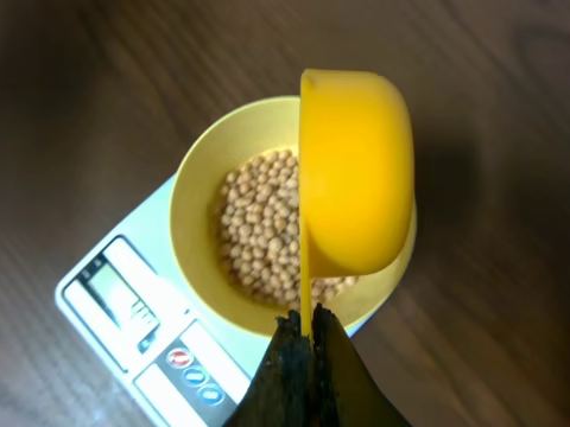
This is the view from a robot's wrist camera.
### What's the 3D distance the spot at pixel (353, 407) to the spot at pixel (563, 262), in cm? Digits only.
27.0

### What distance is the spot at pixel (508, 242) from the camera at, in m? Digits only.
0.261

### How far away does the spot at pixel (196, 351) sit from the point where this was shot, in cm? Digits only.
23.4

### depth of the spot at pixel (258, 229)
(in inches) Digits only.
8.5

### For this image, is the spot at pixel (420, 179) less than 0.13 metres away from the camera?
no

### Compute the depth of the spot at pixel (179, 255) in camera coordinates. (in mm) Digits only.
184

